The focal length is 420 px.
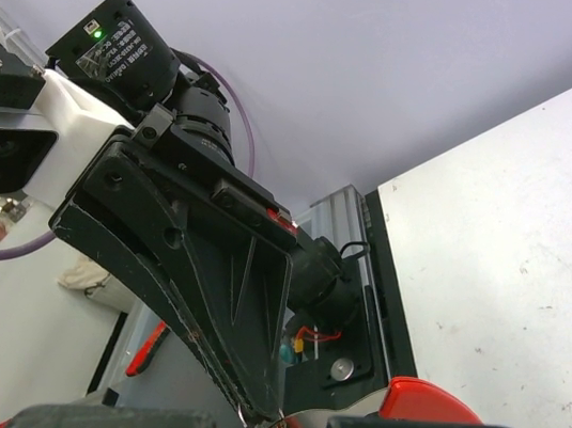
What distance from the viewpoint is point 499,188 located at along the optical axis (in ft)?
1.737

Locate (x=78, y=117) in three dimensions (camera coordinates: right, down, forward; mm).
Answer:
(-82, -38, 162)

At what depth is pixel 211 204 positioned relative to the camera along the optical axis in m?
0.177

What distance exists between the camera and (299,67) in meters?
0.625

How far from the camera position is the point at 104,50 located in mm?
218

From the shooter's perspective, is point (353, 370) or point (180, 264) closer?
point (180, 264)

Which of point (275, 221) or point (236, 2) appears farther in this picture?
point (236, 2)

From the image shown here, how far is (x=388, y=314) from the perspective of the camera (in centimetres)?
50.5

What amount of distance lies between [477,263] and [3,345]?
1.975 meters

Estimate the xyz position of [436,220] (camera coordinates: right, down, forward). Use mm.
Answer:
(198, 8, 562)

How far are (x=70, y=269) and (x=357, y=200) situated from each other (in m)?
1.941

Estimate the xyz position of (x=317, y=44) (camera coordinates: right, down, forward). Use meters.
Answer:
(0.044, -0.244, 0.604)

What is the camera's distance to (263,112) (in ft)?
2.174

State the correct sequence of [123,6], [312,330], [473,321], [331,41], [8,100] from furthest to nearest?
[331,41] > [312,330] > [473,321] > [123,6] > [8,100]

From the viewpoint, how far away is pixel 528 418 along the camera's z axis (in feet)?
1.135

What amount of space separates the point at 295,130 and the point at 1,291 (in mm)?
1797

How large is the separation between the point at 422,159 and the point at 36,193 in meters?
0.639

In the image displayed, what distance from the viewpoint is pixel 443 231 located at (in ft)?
1.776

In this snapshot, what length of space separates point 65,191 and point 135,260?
0.137 feet

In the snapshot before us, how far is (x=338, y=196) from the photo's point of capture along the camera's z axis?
2.384 feet

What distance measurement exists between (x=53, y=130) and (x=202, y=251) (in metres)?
0.077

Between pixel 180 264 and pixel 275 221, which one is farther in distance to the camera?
pixel 275 221

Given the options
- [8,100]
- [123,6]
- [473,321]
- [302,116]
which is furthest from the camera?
[302,116]
